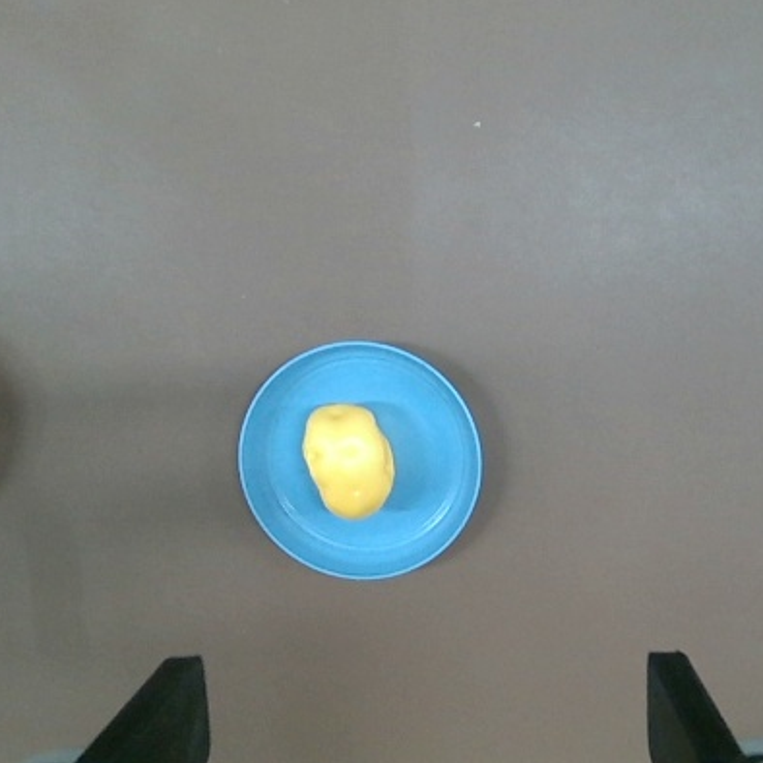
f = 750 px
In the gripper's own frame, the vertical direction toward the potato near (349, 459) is down.
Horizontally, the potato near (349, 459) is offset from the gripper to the left.
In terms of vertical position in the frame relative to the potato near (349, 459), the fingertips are further down.
